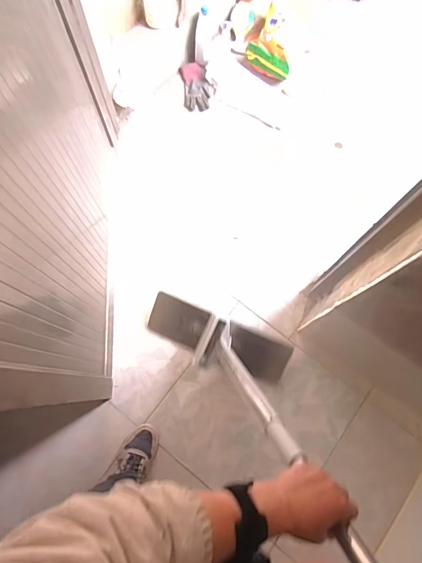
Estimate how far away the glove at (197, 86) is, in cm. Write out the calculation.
Edge pixels: (193, 62), (193, 111)
Physical span ~ 19.3 cm
Apparent span = 111 - 62 = 49 px
Focal length ~ 390 px
Depth = focal length * physical span / apparent span = 390 * 19.3 / 49 = 153.6 cm
